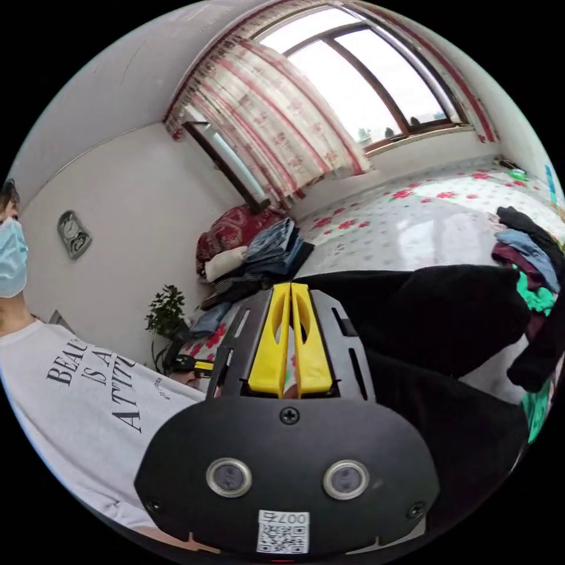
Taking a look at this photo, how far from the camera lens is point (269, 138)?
172.1 centimetres

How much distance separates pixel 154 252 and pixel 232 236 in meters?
1.151

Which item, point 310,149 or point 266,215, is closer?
point 310,149

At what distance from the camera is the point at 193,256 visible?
88.30 inches

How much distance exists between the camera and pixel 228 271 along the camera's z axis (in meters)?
1.445

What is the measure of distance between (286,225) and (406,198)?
112.6 cm

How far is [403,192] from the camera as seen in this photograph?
120.7cm

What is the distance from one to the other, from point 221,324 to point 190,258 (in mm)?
1399

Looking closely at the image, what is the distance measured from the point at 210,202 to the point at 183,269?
49.01 inches

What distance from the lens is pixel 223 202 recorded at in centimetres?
260.0

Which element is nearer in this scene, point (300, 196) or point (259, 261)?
point (259, 261)

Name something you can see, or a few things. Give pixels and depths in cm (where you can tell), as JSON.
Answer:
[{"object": "black pants", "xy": [435, 318]}, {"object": "potted plant", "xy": [168, 312], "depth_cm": 146.1}]

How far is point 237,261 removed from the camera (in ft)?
4.616

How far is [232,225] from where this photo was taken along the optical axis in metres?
2.022

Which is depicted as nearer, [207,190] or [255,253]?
[255,253]

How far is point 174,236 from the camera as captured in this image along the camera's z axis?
6.713 feet

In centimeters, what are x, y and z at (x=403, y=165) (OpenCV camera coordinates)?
(142.6, -144.2, 130.4)

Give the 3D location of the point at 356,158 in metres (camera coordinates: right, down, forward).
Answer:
(0.884, -1.533, 1.493)
